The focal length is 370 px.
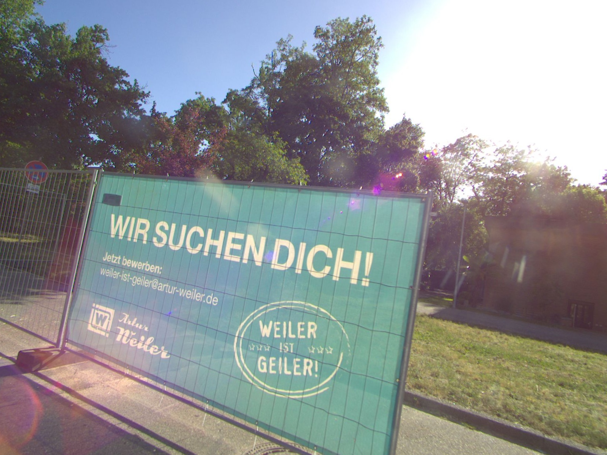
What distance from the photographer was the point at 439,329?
9.76m

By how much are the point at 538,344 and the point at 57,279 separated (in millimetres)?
12418

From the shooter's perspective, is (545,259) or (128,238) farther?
(545,259)

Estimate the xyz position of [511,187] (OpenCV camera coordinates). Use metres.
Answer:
(27.78, -5.06, 50.32)

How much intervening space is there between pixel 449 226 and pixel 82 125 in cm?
2655

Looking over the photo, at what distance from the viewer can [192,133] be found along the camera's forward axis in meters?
10.2

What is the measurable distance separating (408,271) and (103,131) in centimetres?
1994

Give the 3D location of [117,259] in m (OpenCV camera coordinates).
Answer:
(-1.85, 0.30, 3.69)

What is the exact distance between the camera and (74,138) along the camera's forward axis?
702 inches

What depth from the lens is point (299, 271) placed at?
110 inches

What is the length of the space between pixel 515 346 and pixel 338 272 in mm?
8239

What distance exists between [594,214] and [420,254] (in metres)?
39.1

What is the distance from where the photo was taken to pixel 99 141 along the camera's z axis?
22.9 meters

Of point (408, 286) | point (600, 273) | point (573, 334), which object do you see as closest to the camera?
point (408, 286)

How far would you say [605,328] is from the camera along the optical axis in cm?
1647

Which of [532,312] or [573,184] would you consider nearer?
[532,312]

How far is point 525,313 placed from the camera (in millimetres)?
17861

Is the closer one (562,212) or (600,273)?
(600,273)

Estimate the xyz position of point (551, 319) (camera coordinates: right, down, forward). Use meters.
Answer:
(12.23, 4.37, 18.47)

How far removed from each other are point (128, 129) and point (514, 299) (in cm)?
2267

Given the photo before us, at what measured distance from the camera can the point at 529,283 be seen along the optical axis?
19535 millimetres

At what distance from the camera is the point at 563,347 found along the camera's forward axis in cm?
1029

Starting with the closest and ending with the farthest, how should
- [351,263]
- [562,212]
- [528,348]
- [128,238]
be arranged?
[351,263] < [128,238] < [528,348] < [562,212]
